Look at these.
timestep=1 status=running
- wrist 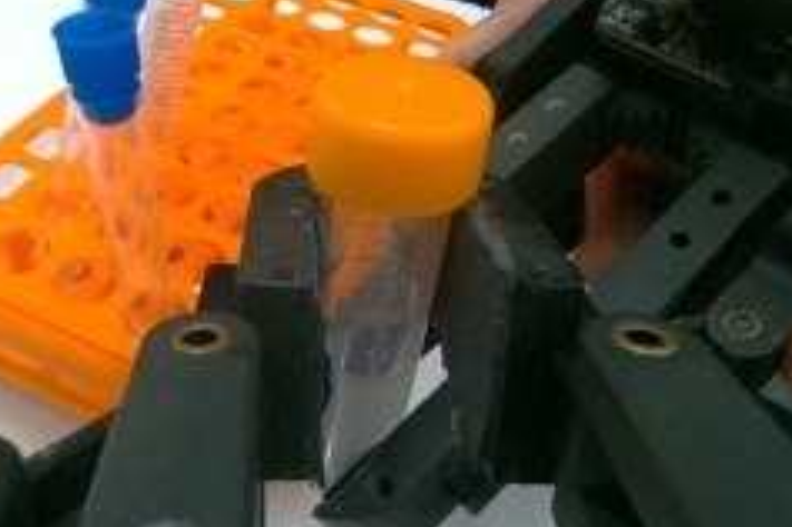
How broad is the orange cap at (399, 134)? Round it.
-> 0.02 metres
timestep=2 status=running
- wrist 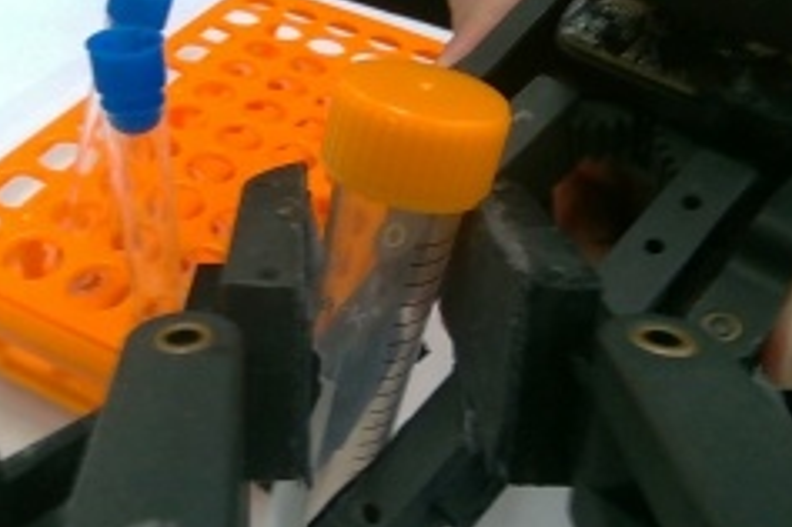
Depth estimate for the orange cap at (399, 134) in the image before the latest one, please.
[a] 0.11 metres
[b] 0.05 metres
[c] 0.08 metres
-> [c] 0.08 metres
